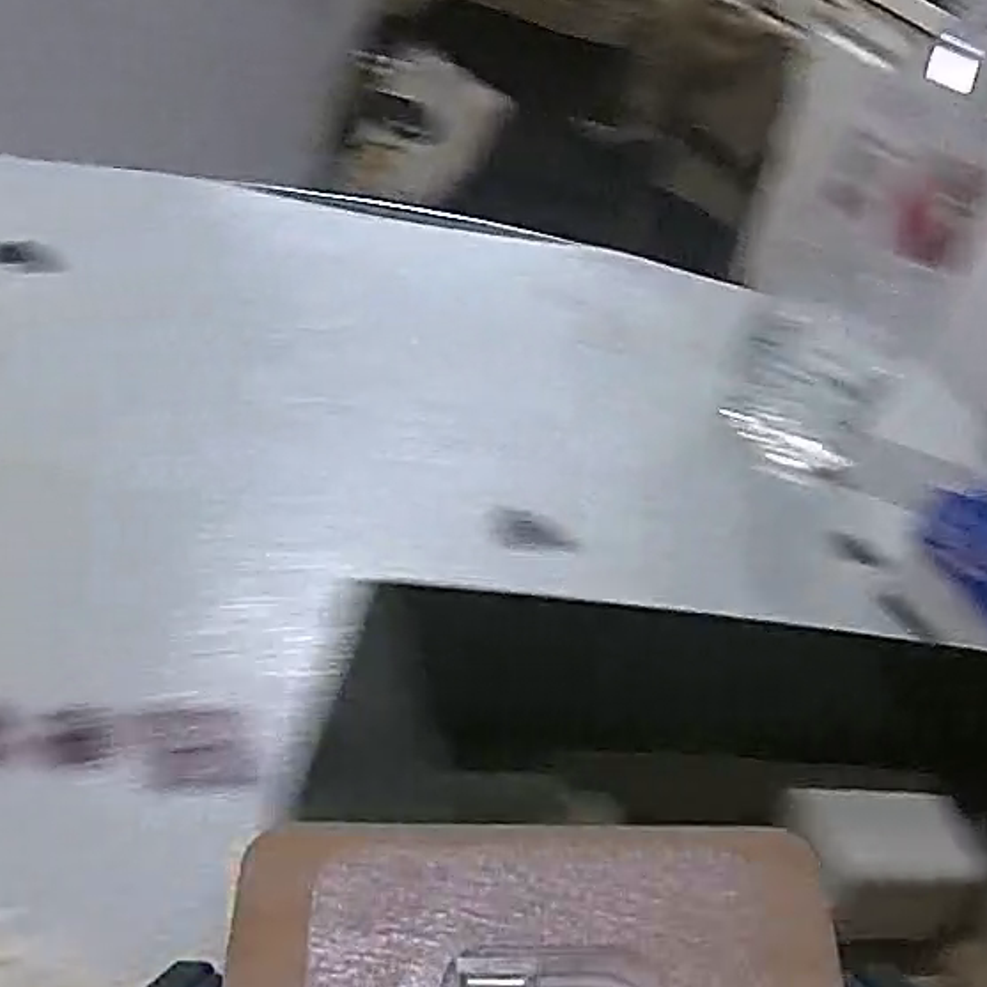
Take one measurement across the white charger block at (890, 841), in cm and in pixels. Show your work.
Physical span ≈ 3.9 cm
Opposite edges: (890, 789), (890, 940)
Span in pixels = 940 - 789 = 151 px
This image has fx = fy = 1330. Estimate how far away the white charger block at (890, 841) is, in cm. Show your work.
Depth = focal length × physical span / span in pixels = 1330 × 3.9 / 151 = 34.4 cm
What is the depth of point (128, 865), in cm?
26.6
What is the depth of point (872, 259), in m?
0.502
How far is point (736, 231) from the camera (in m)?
1.300
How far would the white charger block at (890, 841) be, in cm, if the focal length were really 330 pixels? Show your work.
Depth = focal length × physical span / span in pixels = 330 × 3.9 / 151 = 8.5 cm
